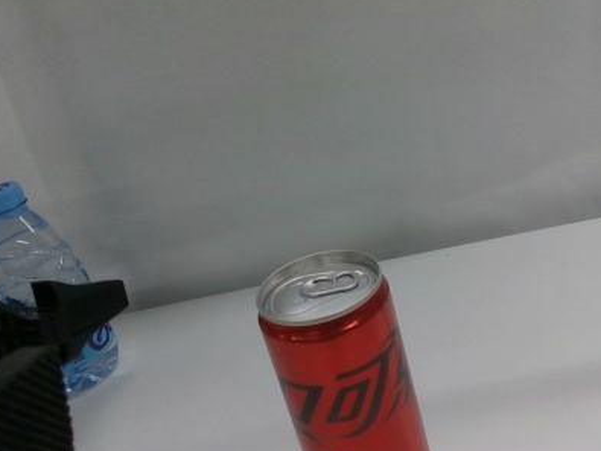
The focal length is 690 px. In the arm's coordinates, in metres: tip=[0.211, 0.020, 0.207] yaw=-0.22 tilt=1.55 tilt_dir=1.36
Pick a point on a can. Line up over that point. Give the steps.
Can: pixel (347, 367)
Spot straight below the gripper: below the image
Offset right in the image ≈ -0.017 m
Offset up in the image ≈ 0.122 m
Image right, in the arm's axes = (cos(yaw), sin(yaw)) = (cos(-0.22), sin(-0.22)) = (0.976, -0.218)
Image up, in the arm's axes = (-sin(yaw), cos(yaw)) = (0.218, 0.976)
Move = offset right × image right + offset up × image up = -0.017 × (0.976, -0.218) + 0.122 × (0.218, 0.976) = (0.010, 0.123) m
Goal = tip + move = (0.211, 0.020) + (0.010, 0.123) = (0.221, 0.143) m
Length of the move = √(0.010² + 0.123²) = 0.123 m
Lined up before the move (within 0.02 m)? 0.123 ≥ 0.02, so no
